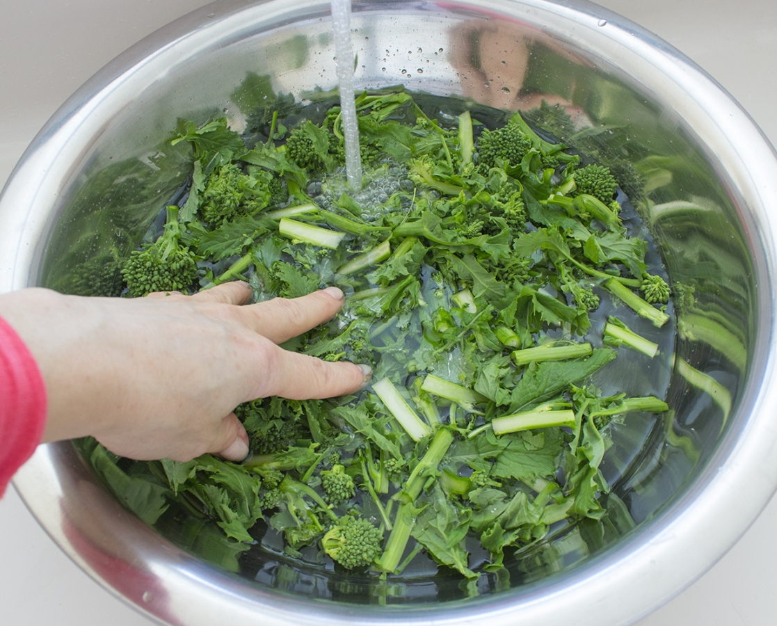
how long the green leaf at (556,378) is? Around 2.8in.
What's the broccoli floret at (161,263)'s width? Around 1.8in.
Find the true width of the chopped vegetable stalk at (532,421). Around 0.4in.
Guess how far the green leaf at (556,378) is from the lens. Around 17.2in.
how long is the thing, the chopped vegetable stalk at (532,421) Around 2.0in.
